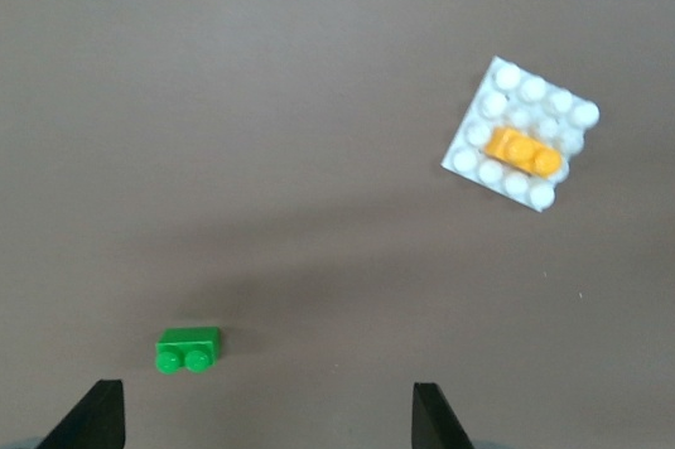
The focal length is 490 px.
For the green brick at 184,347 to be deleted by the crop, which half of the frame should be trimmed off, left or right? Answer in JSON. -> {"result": "left"}
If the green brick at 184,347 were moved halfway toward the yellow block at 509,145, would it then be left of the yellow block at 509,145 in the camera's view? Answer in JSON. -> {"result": "yes"}
